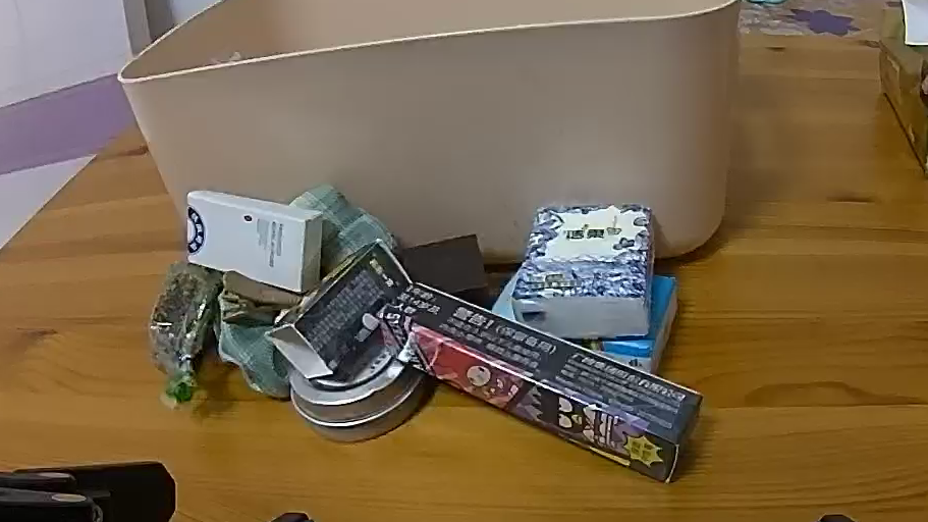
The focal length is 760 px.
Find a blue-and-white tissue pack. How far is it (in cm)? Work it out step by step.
Position in the image: (584, 278)
Endpoints: (516, 272), (652, 272)
Size in the image = 652 - 516 = 136 px
Actual size ≈ 4.8 cm
Depth = focal length * actual size / size in the image = 760 * 4.8 / 136 = 26.8 cm
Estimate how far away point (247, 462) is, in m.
0.271
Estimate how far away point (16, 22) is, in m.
0.699
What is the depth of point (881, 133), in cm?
43.0
